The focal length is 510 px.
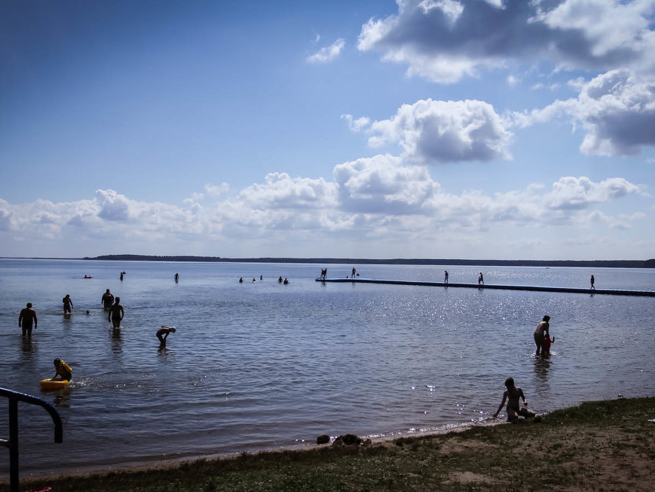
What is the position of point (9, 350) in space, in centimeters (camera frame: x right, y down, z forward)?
(-1299, 428, 2116)

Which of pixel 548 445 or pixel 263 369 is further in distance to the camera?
pixel 263 369

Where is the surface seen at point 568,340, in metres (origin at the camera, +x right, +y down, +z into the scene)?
(12.03, 4.75, 24.90)

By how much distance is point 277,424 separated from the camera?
11879mm

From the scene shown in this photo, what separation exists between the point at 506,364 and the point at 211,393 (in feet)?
35.6

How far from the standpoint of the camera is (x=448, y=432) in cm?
1052

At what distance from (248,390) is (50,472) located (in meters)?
6.44

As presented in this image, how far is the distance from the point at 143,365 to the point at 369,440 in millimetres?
11289

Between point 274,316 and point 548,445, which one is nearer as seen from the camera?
point 548,445

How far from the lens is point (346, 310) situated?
4243 centimetres

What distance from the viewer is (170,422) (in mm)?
11908

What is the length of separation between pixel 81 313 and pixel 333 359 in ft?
84.1

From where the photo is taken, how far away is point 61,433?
4.87 metres

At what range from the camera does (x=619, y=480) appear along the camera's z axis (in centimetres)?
716

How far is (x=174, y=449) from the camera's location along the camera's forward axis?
10199 mm

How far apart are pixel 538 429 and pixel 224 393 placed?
27.6 ft

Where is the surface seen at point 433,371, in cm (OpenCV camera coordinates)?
(371, 439, 1757)

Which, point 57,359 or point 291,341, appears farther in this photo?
point 291,341

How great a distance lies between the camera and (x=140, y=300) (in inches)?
2071

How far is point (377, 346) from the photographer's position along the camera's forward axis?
23323 mm

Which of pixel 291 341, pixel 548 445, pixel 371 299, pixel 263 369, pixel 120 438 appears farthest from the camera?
pixel 371 299

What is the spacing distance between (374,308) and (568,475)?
36929 millimetres

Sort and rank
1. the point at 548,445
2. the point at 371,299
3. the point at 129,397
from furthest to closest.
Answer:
1. the point at 371,299
2. the point at 129,397
3. the point at 548,445
